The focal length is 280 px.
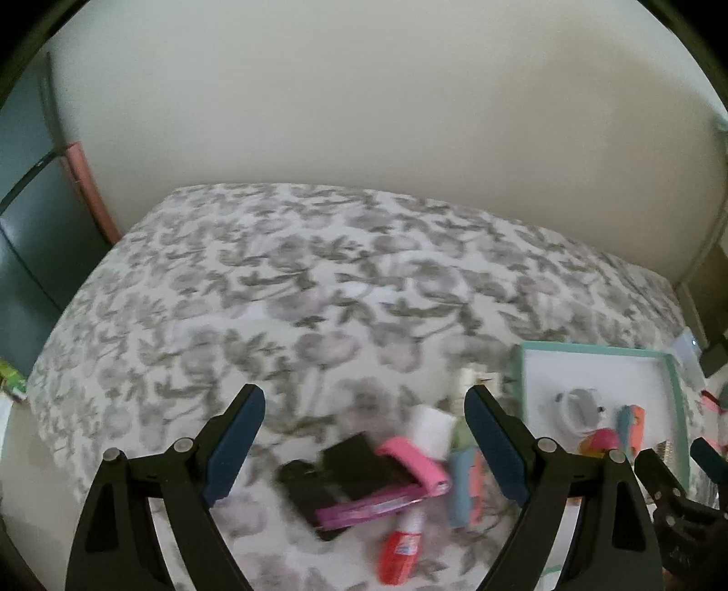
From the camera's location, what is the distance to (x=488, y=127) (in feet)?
1.16

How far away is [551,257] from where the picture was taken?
0.37m

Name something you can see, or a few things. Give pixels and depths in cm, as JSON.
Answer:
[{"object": "pink clip", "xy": [414, 459], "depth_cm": 18.3}, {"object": "bedspread", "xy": [296, 273], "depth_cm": 36.8}, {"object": "red tube", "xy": [401, 550], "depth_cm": 15.9}]

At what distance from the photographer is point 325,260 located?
0.38 m

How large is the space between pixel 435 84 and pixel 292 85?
0.864 feet

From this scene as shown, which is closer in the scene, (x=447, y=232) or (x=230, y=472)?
(x=230, y=472)

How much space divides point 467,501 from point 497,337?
0.605ft

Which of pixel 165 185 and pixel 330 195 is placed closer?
pixel 330 195

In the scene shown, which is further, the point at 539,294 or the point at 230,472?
the point at 539,294

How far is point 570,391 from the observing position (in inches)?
8.74

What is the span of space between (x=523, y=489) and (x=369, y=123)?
52.9cm

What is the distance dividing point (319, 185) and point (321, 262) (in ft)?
0.78

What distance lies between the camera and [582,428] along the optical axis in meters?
0.21

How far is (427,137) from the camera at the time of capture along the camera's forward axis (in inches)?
15.93

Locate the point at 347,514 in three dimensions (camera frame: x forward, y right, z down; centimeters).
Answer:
(16.9, -1.1, 15.1)

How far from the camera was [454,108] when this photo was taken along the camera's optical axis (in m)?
0.35

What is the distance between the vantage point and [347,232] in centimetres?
41.5

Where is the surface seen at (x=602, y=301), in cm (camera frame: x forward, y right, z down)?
(31.0, 36.5, -1.8)
